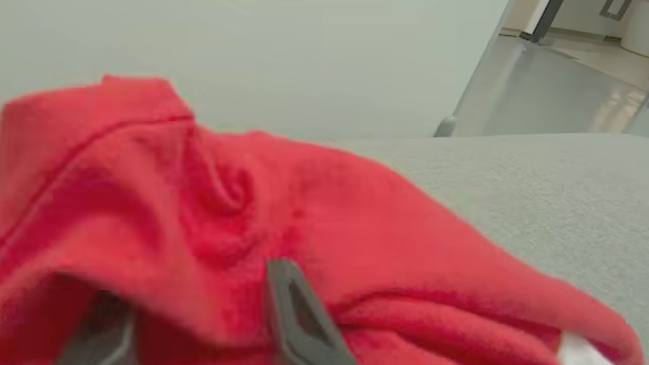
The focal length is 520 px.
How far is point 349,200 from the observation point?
14.6 cm

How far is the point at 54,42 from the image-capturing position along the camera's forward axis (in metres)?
0.512

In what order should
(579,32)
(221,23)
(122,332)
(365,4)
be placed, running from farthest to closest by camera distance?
(579,32)
(365,4)
(221,23)
(122,332)

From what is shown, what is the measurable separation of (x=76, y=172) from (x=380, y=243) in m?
0.076

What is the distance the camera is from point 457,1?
0.901 metres

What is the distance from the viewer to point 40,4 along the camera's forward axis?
485 mm

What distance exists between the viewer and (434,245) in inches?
5.34

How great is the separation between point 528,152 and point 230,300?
0.482 meters

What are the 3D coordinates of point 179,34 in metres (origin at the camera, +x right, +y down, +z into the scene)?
(-0.168, -0.176, 0.607)

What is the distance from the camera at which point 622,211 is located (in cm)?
47.6

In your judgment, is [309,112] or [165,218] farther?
[309,112]

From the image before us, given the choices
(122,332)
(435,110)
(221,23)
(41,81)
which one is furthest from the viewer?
(435,110)

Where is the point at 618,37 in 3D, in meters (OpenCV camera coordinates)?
(2.034, -1.011, 4.347)

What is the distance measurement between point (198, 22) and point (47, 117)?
0.566m

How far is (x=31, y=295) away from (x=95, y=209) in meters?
0.019

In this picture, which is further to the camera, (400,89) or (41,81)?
(400,89)

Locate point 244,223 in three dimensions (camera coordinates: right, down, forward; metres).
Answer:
(-0.018, 0.009, 0.118)

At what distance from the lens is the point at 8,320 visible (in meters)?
0.079

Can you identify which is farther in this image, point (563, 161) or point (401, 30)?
point (401, 30)

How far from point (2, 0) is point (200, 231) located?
0.487 metres

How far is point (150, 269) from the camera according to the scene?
88 millimetres

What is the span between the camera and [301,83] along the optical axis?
77.9 centimetres

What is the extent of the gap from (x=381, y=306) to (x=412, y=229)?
0.030m
